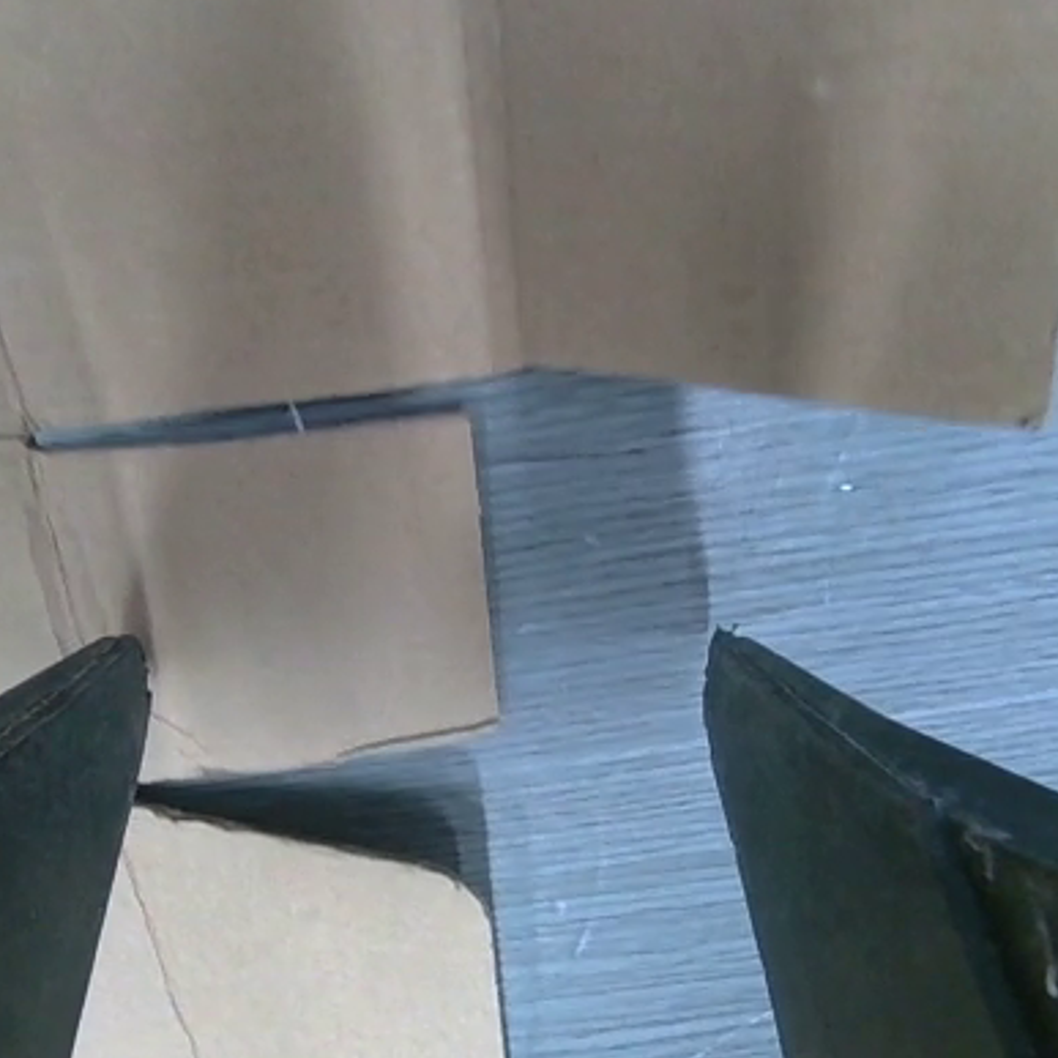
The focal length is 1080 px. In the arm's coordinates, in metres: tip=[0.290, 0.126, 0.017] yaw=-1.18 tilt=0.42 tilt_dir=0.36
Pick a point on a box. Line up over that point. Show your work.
Box: pixel (12, 151)
Spot straight below the gripper: (415, 633)
Error right in the image ≈ -0.046 m
Error up in the image ≈ 0.067 m
Image right, in the arm's axes = (cos(yaw), sin(yaw)) = (cos(-1.18), sin(-1.18)) = (0.381, -0.925)
Image up, in the arm's axes = (-sin(yaw), cos(yaw)) = (0.925, 0.381)
Move = error right × image right + error up × image up = -0.046 × (0.381, -0.925) + 0.067 × (0.925, 0.381) = (0.044, 0.068) m
New position = tip + move = (0.290, 0.126) + (0.044, 0.068) = (0.334, 0.194) m
Length of the move = √(0.044² + 0.068²) = 0.081 m
Lined up already (within 0.02 m)? 0.081 ≥ 0.02, so no
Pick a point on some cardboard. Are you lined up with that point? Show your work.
Cardboard: pixel (291, 1004)
Spot straight below the gripper: (415, 633)
Error right in the image ≈ -0.023 m
Error up in the image ≈ -0.078 m
Image right, in the arm's axes = (cos(yaw), sin(yaw)) = (cos(-1.18), sin(-1.18)) = (0.381, -0.925)
Image up, in the arm's axes = (-sin(yaw), cos(yaw)) = (0.925, 0.381)
Move = error right × image right + error up × image up = -0.023 × (0.381, -0.925) + (-0.078) × (0.925, 0.381) = (-0.081, -0.008) m
New position = tip + move = (0.290, 0.126) + (-0.081, -0.008) = (0.209, 0.118) m
Length of the move = √((-0.081)² + (-0.008)²) = 0.081 m
Lined up (within 0.02 m)? 0.081 ≥ 0.02, so no
